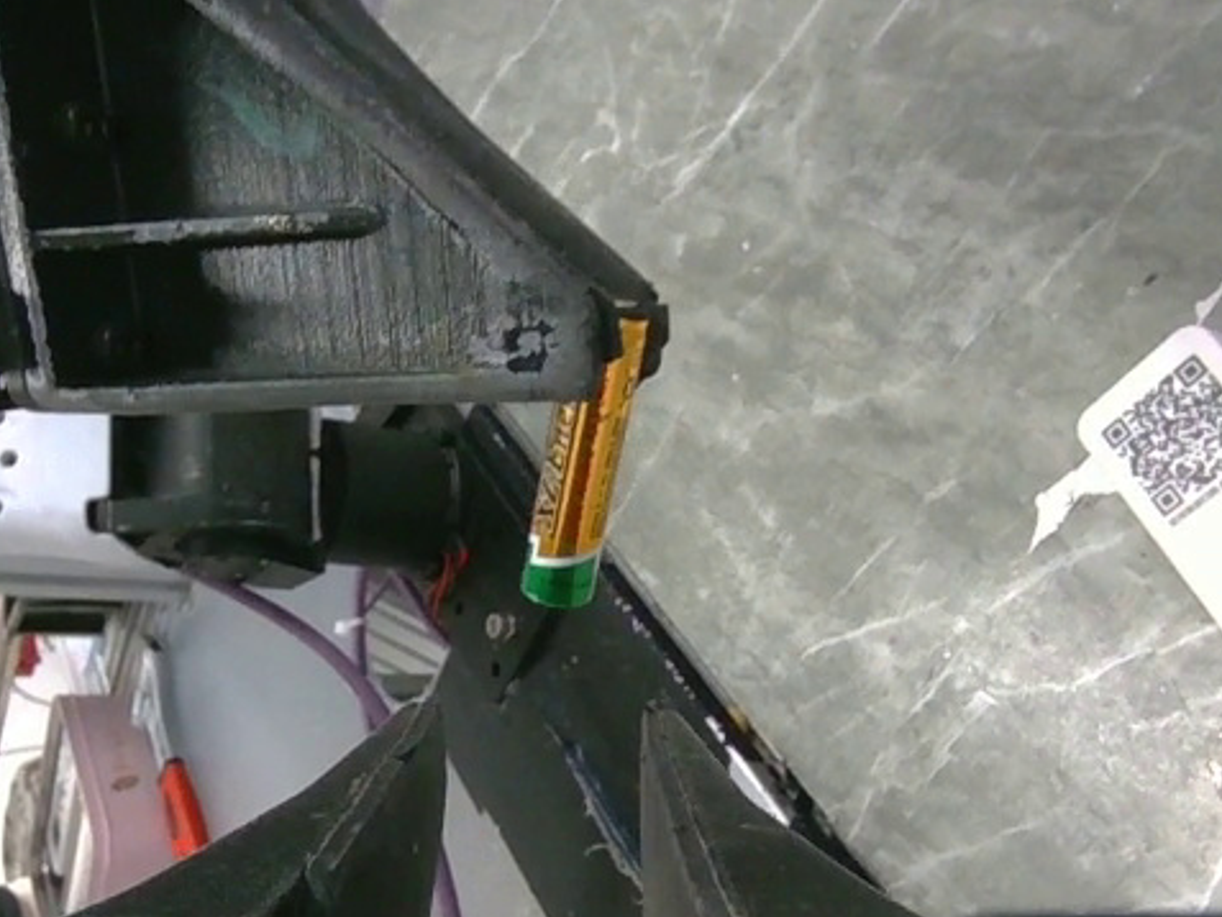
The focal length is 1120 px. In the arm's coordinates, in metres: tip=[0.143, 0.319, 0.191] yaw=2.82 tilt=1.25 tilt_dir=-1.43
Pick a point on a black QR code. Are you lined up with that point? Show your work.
Black QR code: pixel (1189, 441)
Where the gripper would land if it went straight down: (1185, 738)
Offset right in the image ~ 0.016 m
Offset up in the image ~ 0.062 m
Image right, in the arm's axes = (cos(yaw), sin(yaw)) = (cos(2.82), sin(2.82)) = (-0.949, 0.316)
Image up, in the arm's axes = (-sin(yaw), cos(yaw)) = (-0.316, -0.949)
Move = offset right * image right + offset up * image up = 0.016 * (-0.949, 0.316) + 0.062 * (-0.316, -0.949) = (-0.035, -0.054) m
New position = tip + move = (0.143, 0.319) + (-0.035, -0.054) = (0.108, 0.265) m
Distance to move = sqrt((-0.035)**2 + (-0.054)**2) = 0.064 m
Lined up (within 0.02 m)? 0.064 >= 0.02, so no
